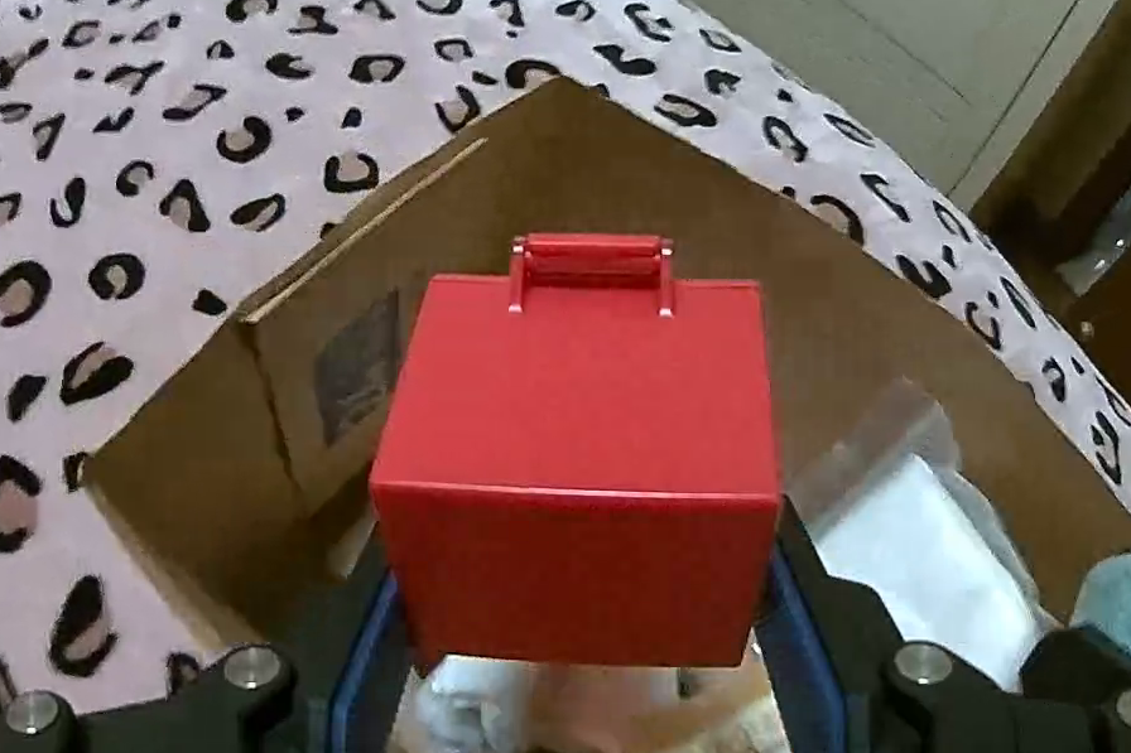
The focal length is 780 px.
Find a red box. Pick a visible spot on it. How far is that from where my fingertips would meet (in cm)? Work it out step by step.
Where the fingertips would meet: at (586, 515), depth ≈ 13.1 cm
Red box: at (578, 453), depth ≈ 8.9 cm
Forward = object depth − fingertip depth = 8.9 − 13.1 = -4.2 cm
Right of the fingertips ≈ -0.1 cm
Down from the fingertips ≈ -1.9 cm
Distance = √(forward² + right² + down²) = √((-4.2)² + (-0.1)² + (-1.9)²) = 4.6 cm
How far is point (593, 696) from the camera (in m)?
0.171
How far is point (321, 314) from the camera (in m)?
0.153
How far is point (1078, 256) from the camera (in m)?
1.320
